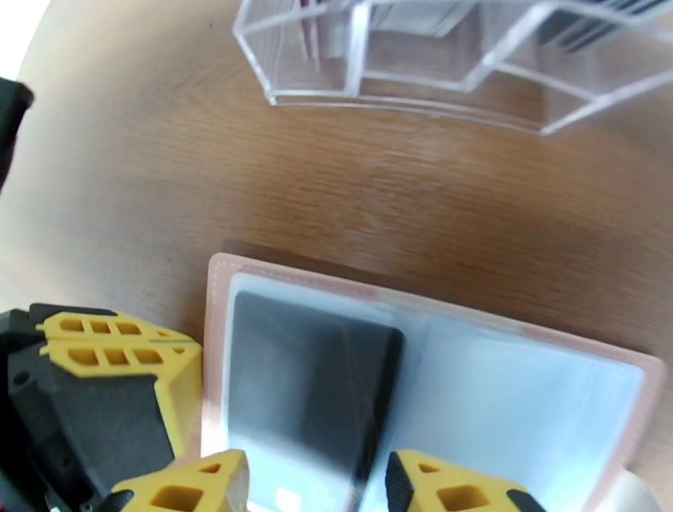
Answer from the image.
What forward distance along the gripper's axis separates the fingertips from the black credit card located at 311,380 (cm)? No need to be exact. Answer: 3
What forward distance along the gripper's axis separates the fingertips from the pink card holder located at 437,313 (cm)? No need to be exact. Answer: 3
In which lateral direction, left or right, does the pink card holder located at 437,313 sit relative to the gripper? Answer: right
